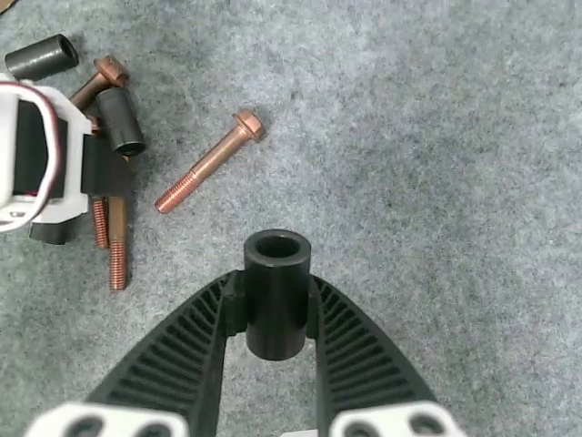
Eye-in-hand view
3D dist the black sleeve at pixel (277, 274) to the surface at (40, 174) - 9.4 centimeters
